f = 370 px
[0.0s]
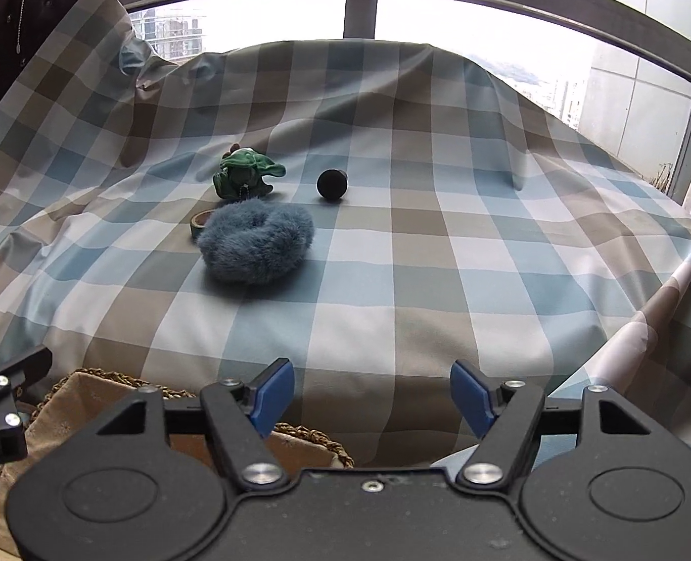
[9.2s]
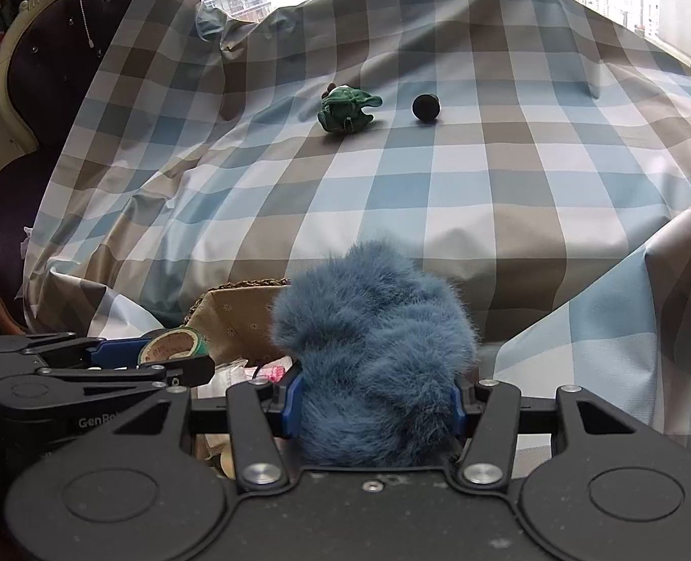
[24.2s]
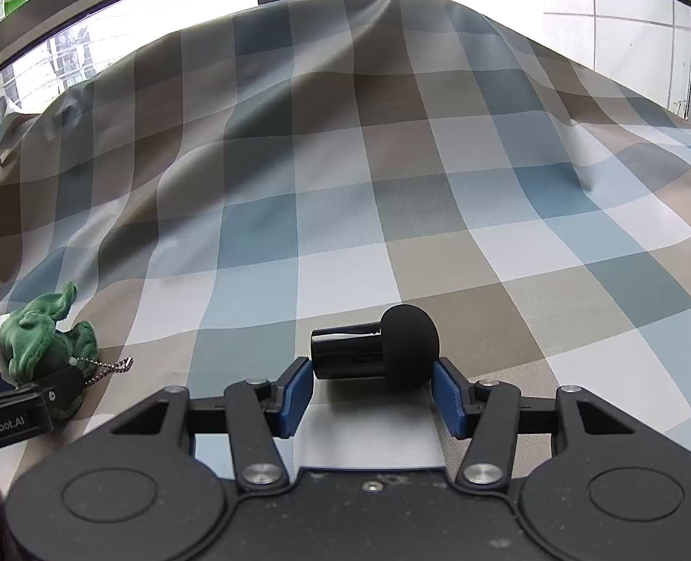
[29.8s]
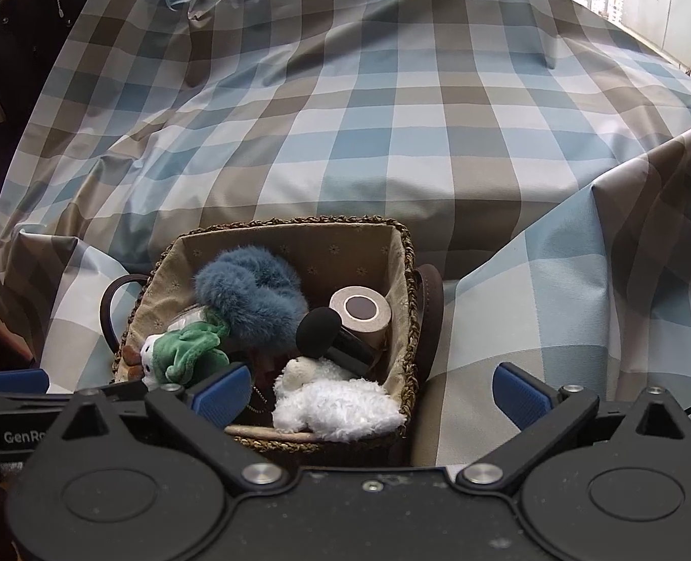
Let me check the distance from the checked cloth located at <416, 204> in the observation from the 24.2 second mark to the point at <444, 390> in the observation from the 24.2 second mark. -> About 19.8 centimeters.
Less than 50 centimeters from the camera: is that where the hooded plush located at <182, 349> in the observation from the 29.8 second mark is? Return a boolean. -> True
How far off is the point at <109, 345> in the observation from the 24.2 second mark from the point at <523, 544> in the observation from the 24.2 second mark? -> About 26.1 centimeters.
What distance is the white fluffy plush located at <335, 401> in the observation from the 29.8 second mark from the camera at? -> About 20.0 centimeters.
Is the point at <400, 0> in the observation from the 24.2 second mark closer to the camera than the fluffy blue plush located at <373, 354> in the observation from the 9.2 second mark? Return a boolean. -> False
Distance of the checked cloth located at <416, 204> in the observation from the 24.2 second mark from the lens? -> About 28.5 centimeters.
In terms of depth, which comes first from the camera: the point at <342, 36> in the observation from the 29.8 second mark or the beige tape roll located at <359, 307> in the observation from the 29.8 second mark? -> The beige tape roll located at <359, 307> in the observation from the 29.8 second mark.
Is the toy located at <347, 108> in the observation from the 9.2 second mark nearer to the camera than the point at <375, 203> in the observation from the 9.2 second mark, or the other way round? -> The point at <375, 203> in the observation from the 9.2 second mark.
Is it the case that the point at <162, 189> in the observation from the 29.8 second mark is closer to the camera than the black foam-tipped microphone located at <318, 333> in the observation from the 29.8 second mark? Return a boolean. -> False
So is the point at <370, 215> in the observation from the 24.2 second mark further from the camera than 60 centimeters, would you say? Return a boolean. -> False
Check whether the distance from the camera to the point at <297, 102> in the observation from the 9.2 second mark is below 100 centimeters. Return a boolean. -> True
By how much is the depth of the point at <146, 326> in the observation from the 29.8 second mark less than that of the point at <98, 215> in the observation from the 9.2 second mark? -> 25.2 centimeters.
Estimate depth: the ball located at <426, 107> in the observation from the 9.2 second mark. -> About 46.5 centimeters.
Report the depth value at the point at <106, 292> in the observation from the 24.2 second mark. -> About 26.8 centimeters.
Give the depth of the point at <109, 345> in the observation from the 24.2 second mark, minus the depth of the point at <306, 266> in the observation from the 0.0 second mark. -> -12.5 centimeters.
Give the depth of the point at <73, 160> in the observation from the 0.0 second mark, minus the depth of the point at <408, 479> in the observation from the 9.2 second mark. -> 46.9 centimeters.
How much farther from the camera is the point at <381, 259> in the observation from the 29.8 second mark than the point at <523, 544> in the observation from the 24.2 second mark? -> 28.9 centimeters.
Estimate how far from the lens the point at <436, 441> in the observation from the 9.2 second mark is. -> About 9.8 centimeters.
